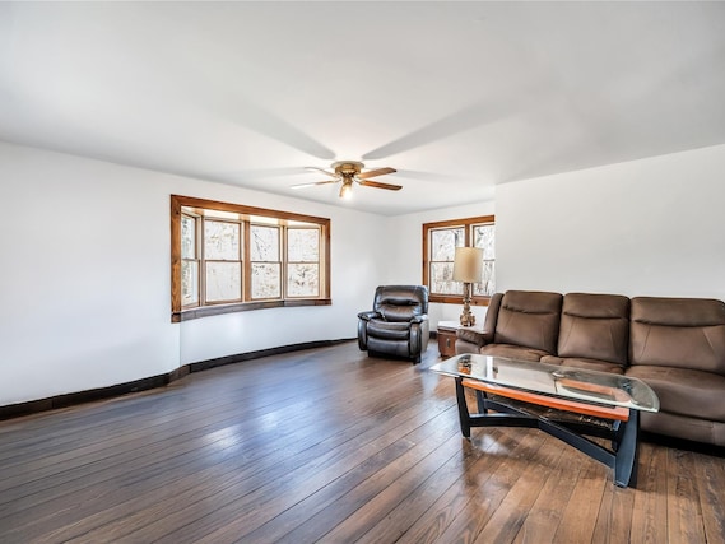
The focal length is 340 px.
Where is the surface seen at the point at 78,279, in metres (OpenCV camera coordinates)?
(-2.77, 0.08, 3.14)

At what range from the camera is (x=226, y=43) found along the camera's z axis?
1657 mm

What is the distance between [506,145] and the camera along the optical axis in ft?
10.3

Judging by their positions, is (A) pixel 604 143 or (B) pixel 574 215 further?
(B) pixel 574 215

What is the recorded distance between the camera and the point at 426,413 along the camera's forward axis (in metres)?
3.02

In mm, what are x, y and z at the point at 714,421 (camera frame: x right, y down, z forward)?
(2382, 1016, 2432)

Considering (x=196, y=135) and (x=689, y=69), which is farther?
(x=196, y=135)

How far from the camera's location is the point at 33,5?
138 cm

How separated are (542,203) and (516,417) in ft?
8.90

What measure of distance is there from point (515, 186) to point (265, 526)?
4.33m

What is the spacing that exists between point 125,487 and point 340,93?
2.71 metres

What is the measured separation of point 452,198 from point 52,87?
4668mm

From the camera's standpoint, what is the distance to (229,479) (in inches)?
78.6

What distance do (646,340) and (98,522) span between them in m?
4.13

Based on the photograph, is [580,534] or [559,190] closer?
[580,534]

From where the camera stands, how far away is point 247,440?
2470 millimetres

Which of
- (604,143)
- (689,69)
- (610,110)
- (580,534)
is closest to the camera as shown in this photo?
(580,534)

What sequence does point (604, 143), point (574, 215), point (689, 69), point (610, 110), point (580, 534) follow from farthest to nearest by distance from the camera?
point (574, 215)
point (604, 143)
point (610, 110)
point (689, 69)
point (580, 534)

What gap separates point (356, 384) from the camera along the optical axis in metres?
3.76

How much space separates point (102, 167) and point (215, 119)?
175 cm

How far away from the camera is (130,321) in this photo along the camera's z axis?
137 inches

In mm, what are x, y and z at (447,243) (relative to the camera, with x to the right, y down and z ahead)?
(1547, -514, 6313)

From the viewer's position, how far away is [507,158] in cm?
348
